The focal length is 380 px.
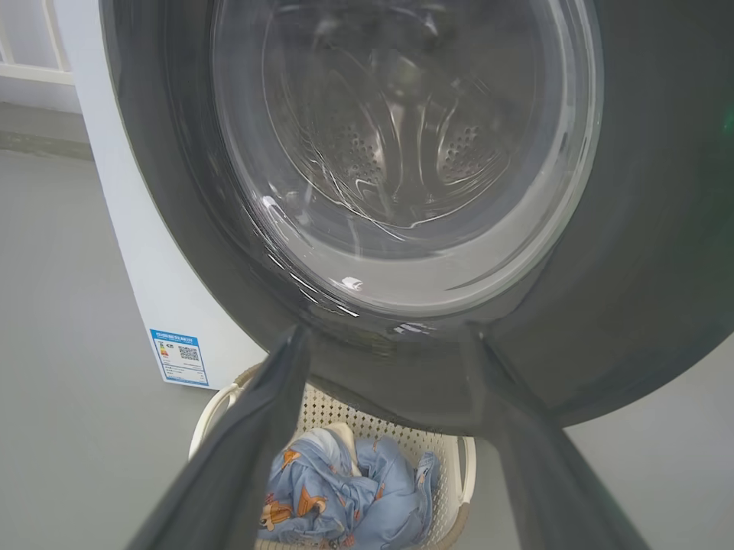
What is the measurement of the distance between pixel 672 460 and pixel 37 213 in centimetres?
146.1

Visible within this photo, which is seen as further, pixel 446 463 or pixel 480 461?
pixel 480 461

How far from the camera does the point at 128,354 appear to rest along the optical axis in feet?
2.168

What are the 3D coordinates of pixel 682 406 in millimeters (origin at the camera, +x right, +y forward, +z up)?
(610, 685, -256)

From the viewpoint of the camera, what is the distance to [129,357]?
2.153 ft

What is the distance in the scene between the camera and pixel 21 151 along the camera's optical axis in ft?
3.956

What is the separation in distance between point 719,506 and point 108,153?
944 millimetres

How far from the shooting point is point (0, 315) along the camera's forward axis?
69.6 centimetres

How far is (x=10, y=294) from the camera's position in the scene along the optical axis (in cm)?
74.2

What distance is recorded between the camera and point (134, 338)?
689 mm

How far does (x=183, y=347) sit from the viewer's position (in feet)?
1.784

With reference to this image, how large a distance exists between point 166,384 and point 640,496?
29.46 inches

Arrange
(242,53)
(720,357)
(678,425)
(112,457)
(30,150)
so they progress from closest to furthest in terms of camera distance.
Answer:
(242,53) < (112,457) < (678,425) < (720,357) < (30,150)

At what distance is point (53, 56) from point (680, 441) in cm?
174.1

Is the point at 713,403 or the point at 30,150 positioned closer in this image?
the point at 713,403

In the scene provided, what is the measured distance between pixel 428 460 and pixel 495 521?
5.61 inches

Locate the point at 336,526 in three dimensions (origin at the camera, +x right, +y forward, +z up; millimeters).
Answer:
(-33, 416, -273)

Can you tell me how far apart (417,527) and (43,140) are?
148.7cm

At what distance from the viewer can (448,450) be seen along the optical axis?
462mm

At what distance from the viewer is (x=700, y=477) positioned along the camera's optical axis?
56.9 cm

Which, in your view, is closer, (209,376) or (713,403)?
(209,376)

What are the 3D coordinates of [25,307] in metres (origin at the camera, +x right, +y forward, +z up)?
(-0.623, 0.717, -0.059)

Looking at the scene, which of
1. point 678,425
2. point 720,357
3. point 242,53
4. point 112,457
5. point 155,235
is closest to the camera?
point 242,53
